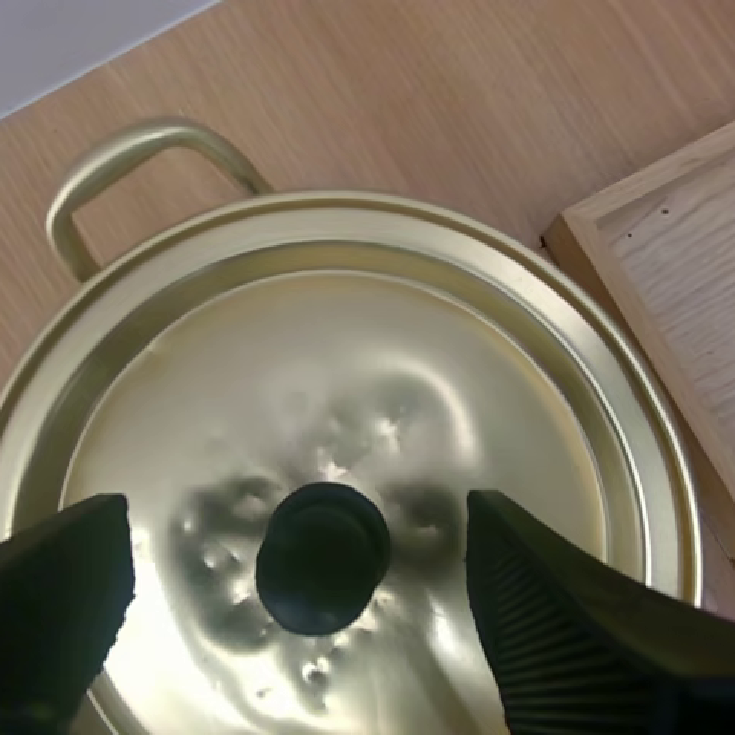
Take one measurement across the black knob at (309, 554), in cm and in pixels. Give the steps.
Actual size ≈ 2.5 cm
Edge pixels: (265, 532), (376, 587)
Size in the image = √((376 - 265)² + (587 - 532)²) = 124 px
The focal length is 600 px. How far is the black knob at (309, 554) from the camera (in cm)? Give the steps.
Distance = focal length × actual size / size in the image = 600 × 2.5 / 124 = 12.1 cm
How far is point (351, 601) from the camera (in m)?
0.115
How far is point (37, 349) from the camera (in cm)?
14.5
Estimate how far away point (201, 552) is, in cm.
14.2
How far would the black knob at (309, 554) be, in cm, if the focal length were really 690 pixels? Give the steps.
Distance = focal length × actual size / size in the image = 690 × 2.5 / 124 = 13.9 cm
